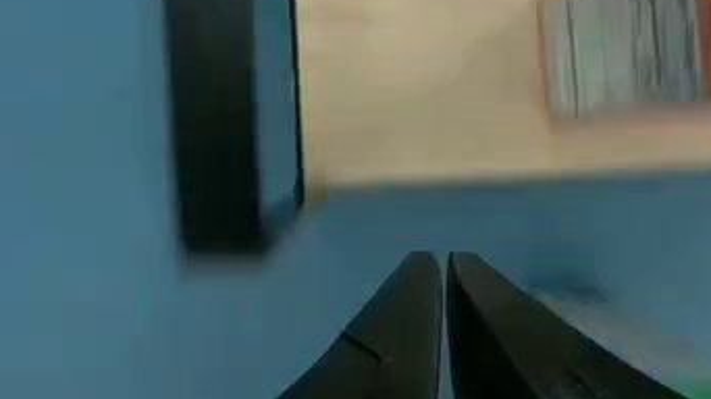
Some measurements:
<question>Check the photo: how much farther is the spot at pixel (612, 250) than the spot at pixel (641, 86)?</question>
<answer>It's 12 centimetres deeper.</answer>
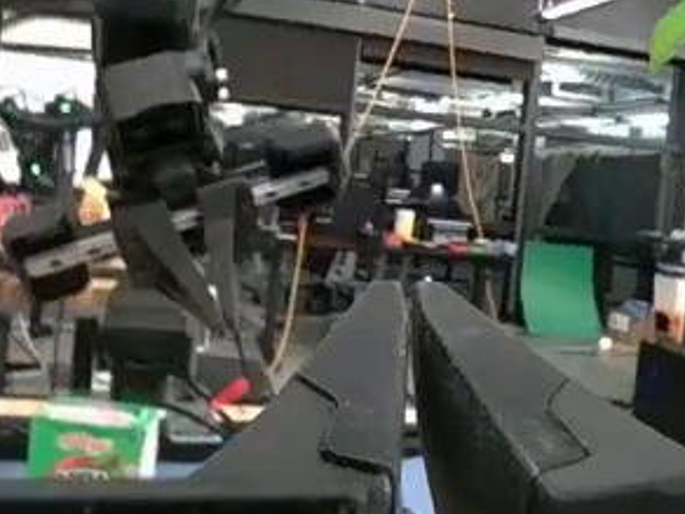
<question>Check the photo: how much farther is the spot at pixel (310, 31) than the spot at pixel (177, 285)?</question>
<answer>It's 455 centimetres deeper.</answer>
